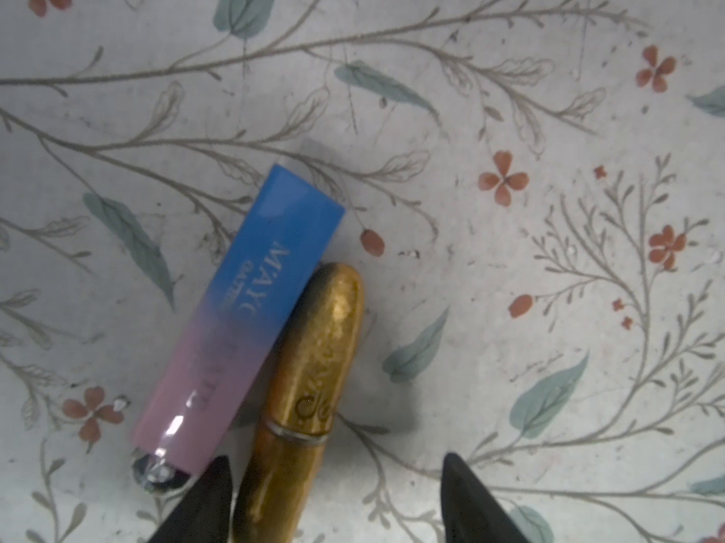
Relative to where the gripper currently aims, the gold lipstick at pixel (301,416) lies 0.8 centimetres left and 2.0 centimetres up.
In the wrist view, the vertical jog that puts the tool tip in line with the blue-pink lipstick at pixel (244,308) is 4.5 centimetres up.
To center on the blue-pink lipstick at pixel (244,308), the arm must translate left.
To be level with the blue-pink lipstick at pixel (244,308), the gripper must still advance 0.7 centimetres.
